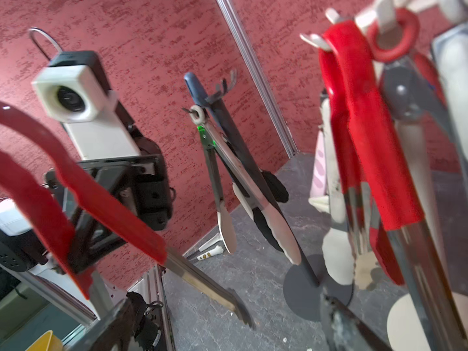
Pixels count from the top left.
Question: What's the fingertip-to-target distance if the target is the dark grey rack @ (301, 287)? Report lengths in millimetres.
Answer: 436 millimetres

